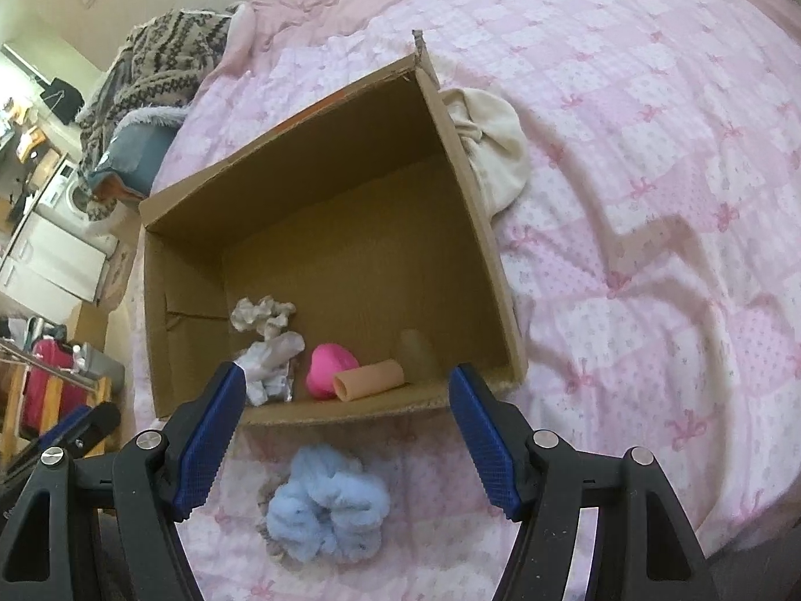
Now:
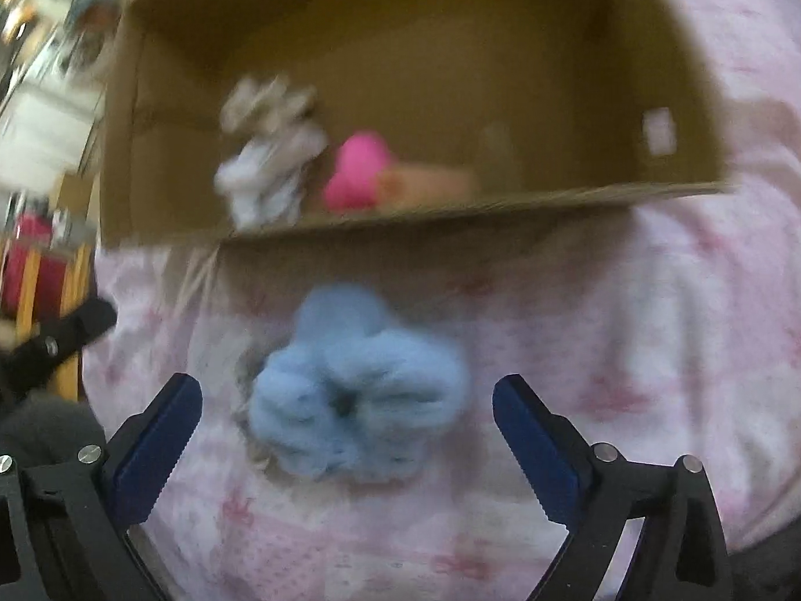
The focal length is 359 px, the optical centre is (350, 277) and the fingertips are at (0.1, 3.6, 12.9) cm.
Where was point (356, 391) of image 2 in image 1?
[326, 507]
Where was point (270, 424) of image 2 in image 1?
[279, 528]
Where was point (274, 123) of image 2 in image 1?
[267, 333]
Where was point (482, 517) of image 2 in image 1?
[420, 580]
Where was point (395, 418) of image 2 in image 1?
[348, 521]
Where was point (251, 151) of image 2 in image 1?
[254, 350]
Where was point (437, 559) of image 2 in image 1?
out of view
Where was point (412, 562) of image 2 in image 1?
out of view
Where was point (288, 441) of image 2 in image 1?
[291, 537]
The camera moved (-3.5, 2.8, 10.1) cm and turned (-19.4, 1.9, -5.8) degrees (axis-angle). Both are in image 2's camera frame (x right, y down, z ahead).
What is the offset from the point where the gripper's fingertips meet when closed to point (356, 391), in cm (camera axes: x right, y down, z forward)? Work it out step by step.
Match in image 1: (326, 507)
Lens distortion: too large to triangulate
Depth by eye ≈ 12.3 cm
Right of the camera ≈ 0.2 cm
Down from the camera ≈ 4.1 cm
From the fingertips = (right, down, depth) - fingertips = (0.2, 4.1, 12.3) - (0.1, 3.6, 12.9) = (0.1, 0.5, -0.6) cm
Between the fingers? yes
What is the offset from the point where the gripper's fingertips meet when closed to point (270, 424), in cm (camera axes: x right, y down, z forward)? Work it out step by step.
Match in image 1: (279, 528)
Lens distortion: too large to triangulate
Depth by eye ≈ 13.8 cm
Right of the camera ≈ -3.3 cm
Down from the camera ≈ 6.1 cm
From the fingertips = (right, down, depth) - fingertips = (-3.3, 6.1, 13.8) - (0.1, 3.6, 12.9) = (-3.4, 2.5, 0.9) cm
Between the fingers? no
